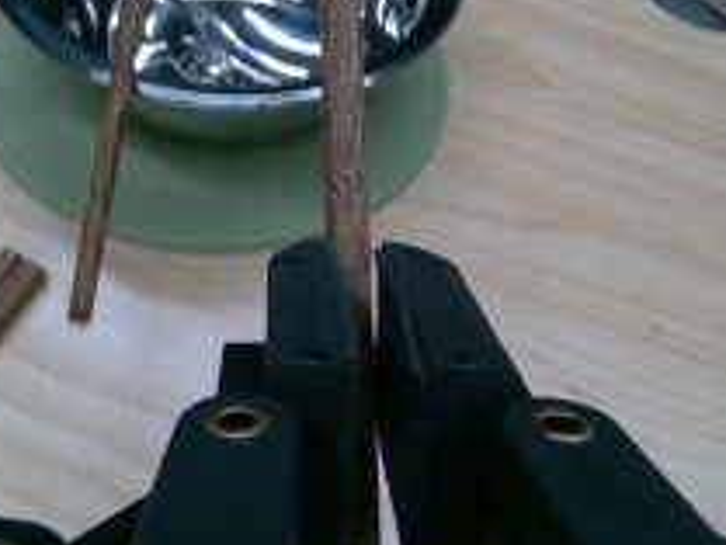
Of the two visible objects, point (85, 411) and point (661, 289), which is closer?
point (85, 411)

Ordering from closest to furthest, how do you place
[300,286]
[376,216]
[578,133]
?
[300,286] → [376,216] → [578,133]

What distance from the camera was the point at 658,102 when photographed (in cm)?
28.3

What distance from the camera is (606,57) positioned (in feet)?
0.96

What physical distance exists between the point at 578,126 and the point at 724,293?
0.243 ft

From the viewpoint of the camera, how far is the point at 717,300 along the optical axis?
0.775ft

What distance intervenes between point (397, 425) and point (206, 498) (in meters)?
0.03

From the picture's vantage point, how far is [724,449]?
208mm

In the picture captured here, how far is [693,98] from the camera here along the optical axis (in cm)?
28.8

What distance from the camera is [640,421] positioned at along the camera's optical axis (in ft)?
0.69

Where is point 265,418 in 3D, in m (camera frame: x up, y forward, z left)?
(-0.014, 0.073, 0.010)

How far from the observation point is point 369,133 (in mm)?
251

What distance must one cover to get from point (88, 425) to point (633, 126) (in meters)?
0.21

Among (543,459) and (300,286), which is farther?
(300,286)

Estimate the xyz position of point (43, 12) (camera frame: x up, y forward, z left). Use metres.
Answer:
(0.069, 0.193, 0.085)

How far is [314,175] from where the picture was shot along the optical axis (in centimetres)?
23.4

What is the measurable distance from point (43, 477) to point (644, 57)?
0.839ft

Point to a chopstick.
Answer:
[338, 74]
